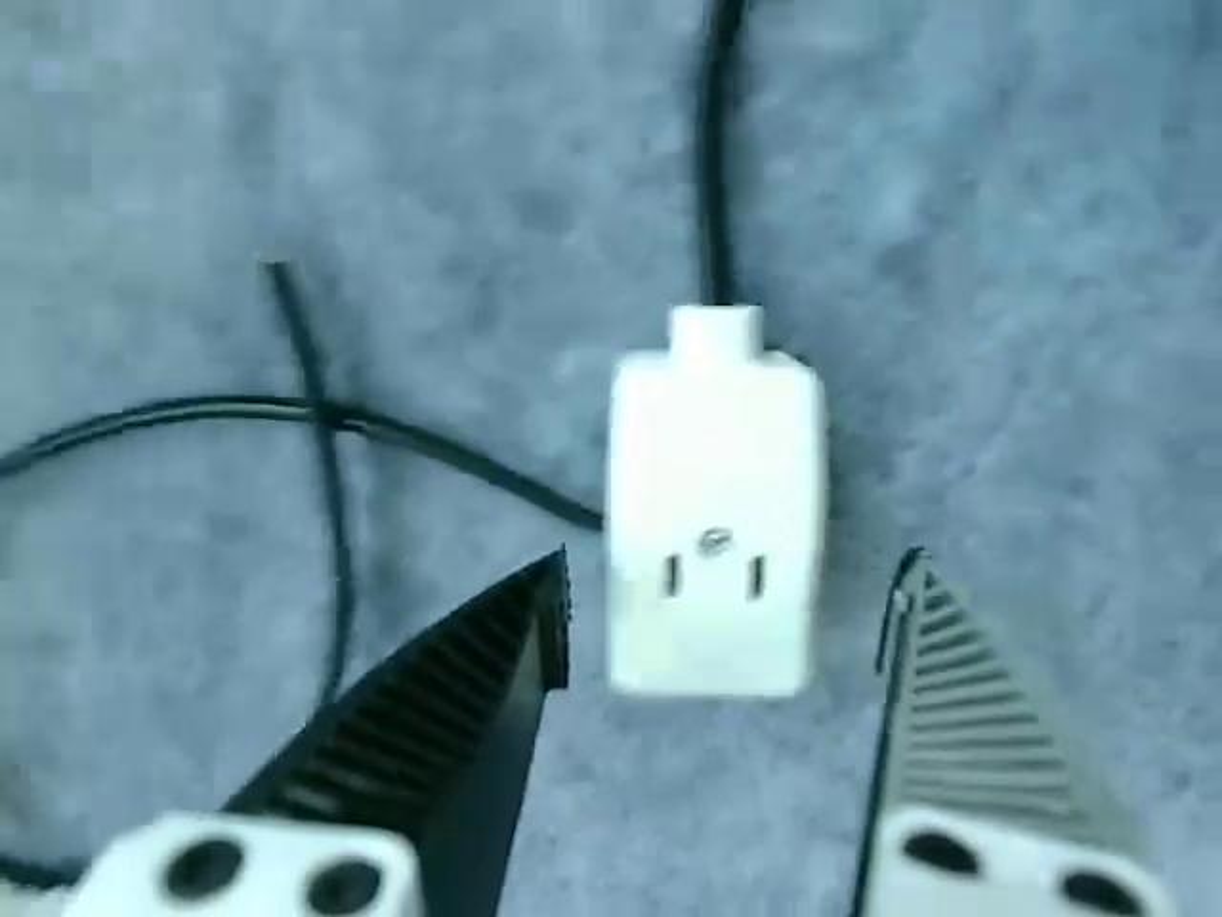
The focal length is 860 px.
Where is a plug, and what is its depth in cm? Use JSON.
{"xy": [718, 421], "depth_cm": 11.5}
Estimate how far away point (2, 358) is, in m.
0.130
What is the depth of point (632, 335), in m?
0.126
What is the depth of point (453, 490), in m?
0.138
